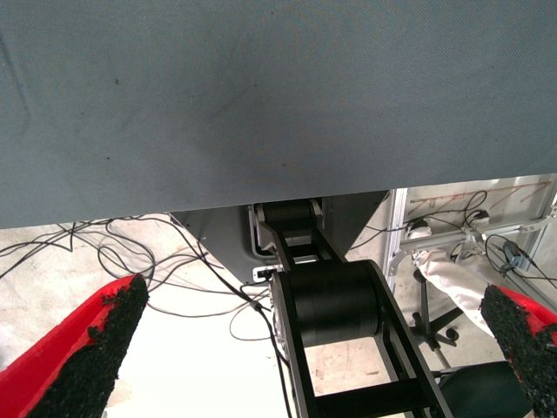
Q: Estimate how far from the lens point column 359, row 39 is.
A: 0.184 metres.
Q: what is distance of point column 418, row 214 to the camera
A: 1.393 metres.
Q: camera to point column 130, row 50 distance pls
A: 0.166 metres.
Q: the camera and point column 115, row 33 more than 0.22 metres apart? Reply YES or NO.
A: NO.
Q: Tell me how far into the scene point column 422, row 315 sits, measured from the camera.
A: 1.672 metres.
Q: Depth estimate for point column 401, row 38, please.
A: 0.187 metres.
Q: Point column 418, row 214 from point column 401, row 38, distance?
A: 1.304 metres.
